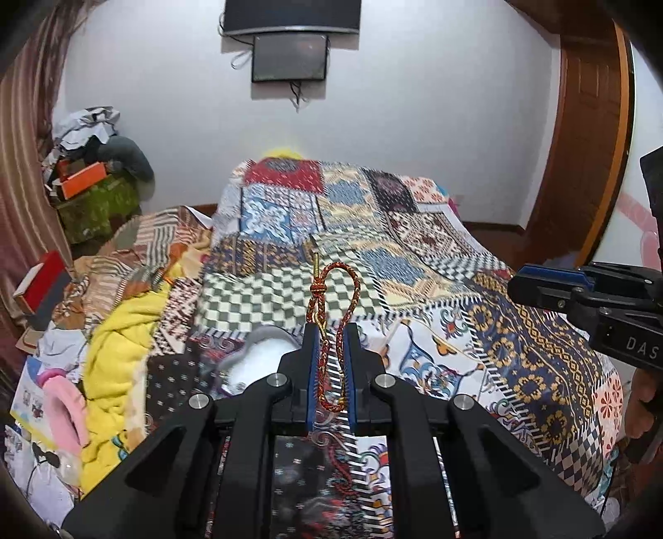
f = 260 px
What's the range from the camera to the point at x=235, y=341? Give it in cm.
28.6 centimetres, roughly.
In terms of distance to the camera, which is greater: the point at x=470, y=301 or the point at x=207, y=152?
The point at x=207, y=152 is further away.
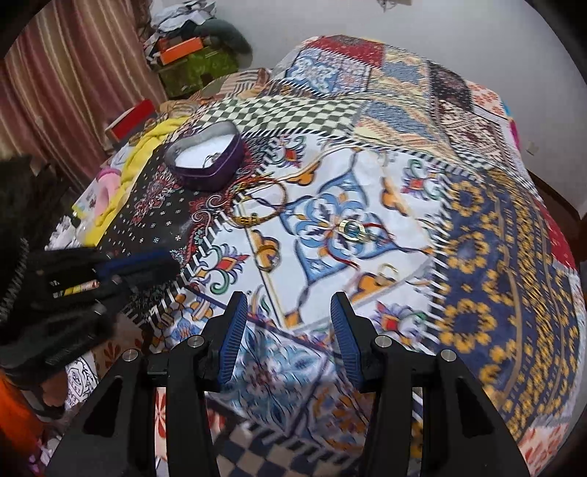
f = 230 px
What's the range from the camera to the point at x=314, y=230? Give it in cm.
19.7 centimetres, roughly.
In terms of distance to the camera, which is greater: the point at x=390, y=252 or the point at x=229, y=66?
The point at x=229, y=66 is further away.
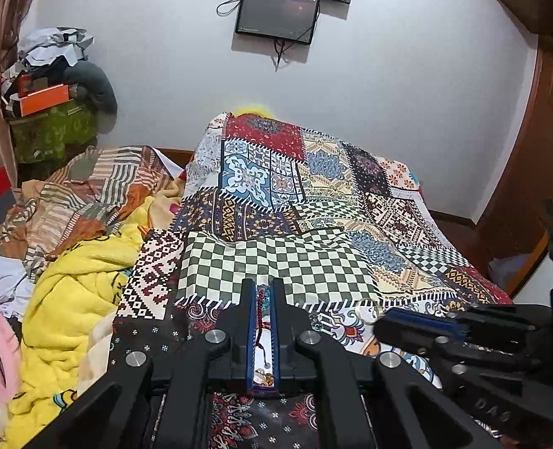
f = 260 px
What's the range from the camera to the point at x=181, y=114? Give it in cm.
134.1 centimetres, roughly.
In terms of distance to the camera, which is greater: the point at x=224, y=267 or the point at x=235, y=144?
The point at x=235, y=144 is further away.
